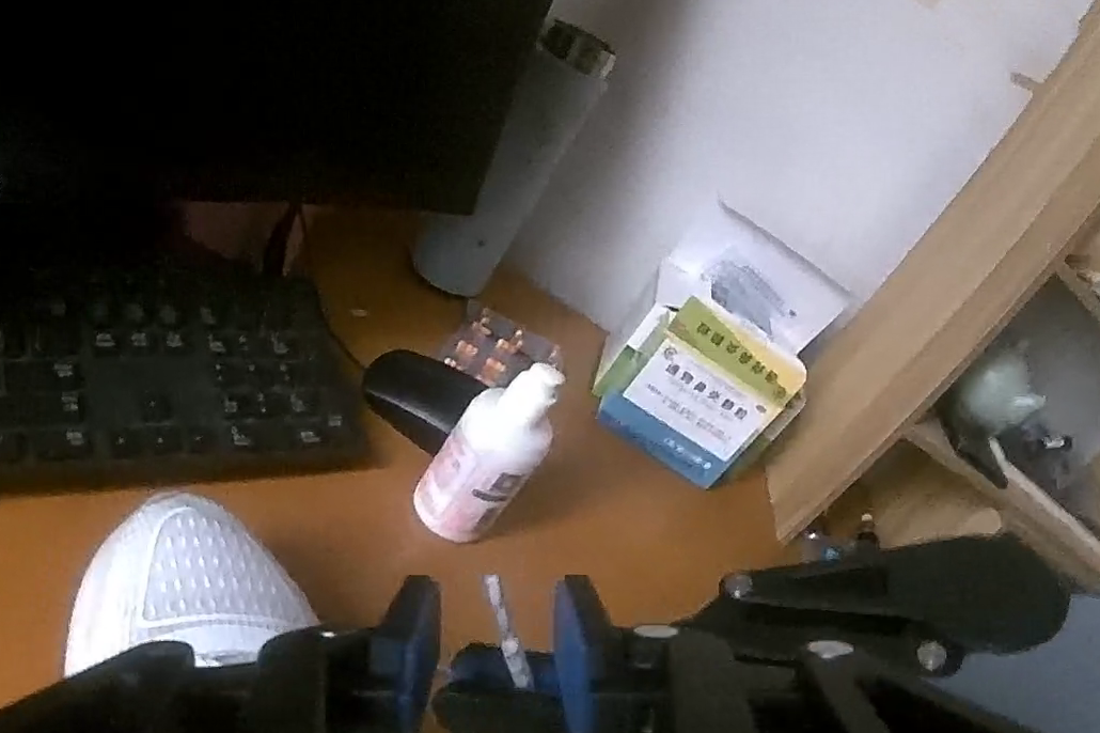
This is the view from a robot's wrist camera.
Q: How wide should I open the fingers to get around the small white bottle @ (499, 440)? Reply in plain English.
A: Around 4.2cm across.
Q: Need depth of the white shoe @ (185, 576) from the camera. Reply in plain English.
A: I'd say 25.8cm.
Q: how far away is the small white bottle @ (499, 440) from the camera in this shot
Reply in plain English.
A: The camera is 37.8cm from the small white bottle @ (499, 440).
